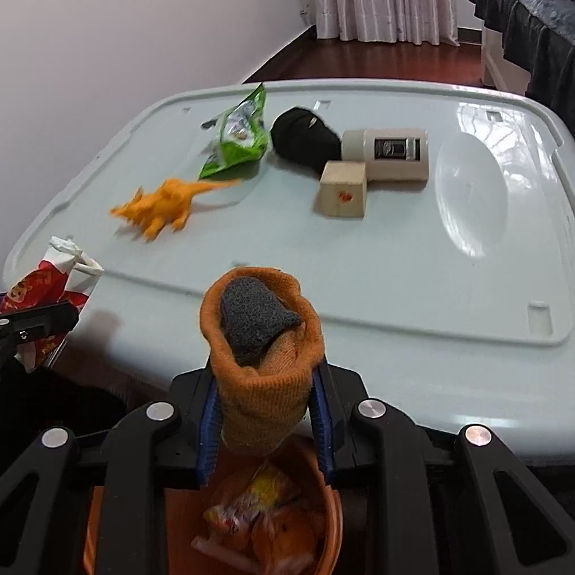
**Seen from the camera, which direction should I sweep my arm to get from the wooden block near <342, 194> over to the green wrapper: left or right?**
left

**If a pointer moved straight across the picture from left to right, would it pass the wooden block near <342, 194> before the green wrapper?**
no

